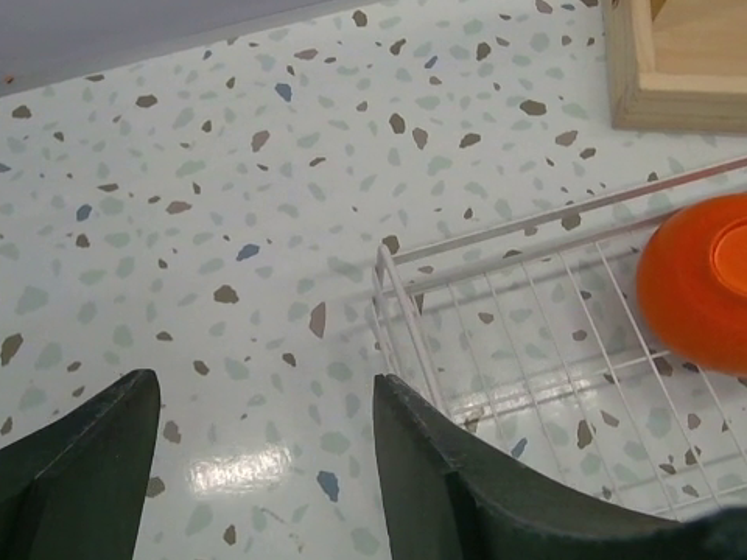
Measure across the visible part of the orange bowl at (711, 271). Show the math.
Physical span ≈ 9.9 cm
Edges: (711, 199), (711, 367)
Span in pixels = 367 − 199 = 168 px
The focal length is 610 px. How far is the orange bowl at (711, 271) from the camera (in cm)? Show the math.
Depth = focal length × physical span / span in pixels = 610 × 9.9 / 168 = 35.9 cm
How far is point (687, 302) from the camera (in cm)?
34.5
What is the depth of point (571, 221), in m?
0.46
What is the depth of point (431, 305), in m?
0.45
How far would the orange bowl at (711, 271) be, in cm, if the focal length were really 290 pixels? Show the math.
Depth = focal length × physical span / span in pixels = 290 × 9.9 / 168 = 17.1 cm
